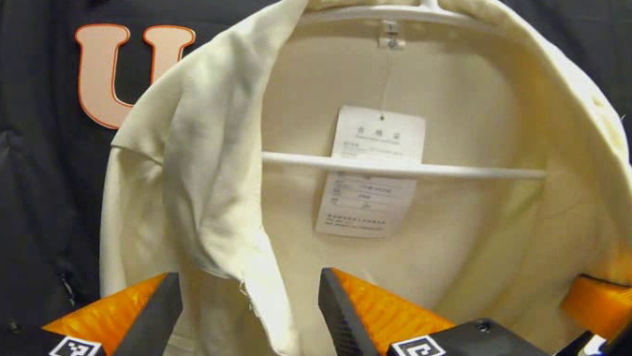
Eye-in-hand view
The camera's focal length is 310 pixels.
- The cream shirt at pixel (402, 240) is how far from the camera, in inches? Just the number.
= 7.4
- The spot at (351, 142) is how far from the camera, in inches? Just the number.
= 6.7
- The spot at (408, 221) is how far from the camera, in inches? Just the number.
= 7.2
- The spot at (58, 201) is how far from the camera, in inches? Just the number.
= 26.0
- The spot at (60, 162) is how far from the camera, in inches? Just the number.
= 24.9
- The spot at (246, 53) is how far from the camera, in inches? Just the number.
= 5.2
